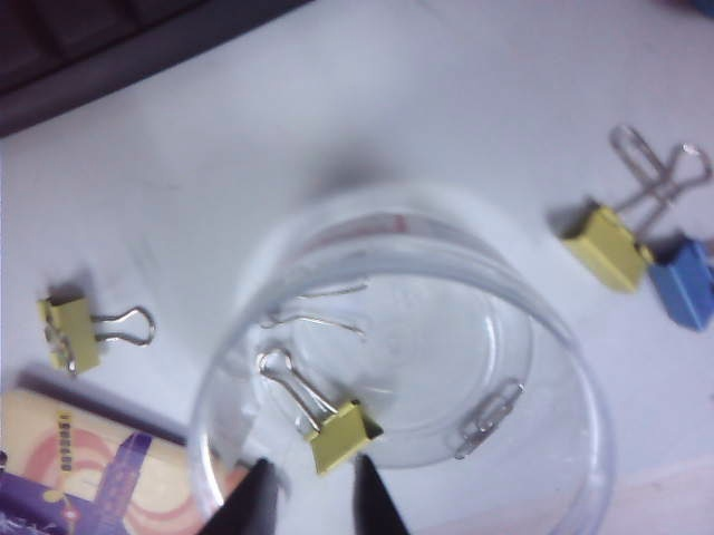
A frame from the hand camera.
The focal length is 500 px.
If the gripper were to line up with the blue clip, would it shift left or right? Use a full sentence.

To bring the tool in line with the blue clip, nudge it right.

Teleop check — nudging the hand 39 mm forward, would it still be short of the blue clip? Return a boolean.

true

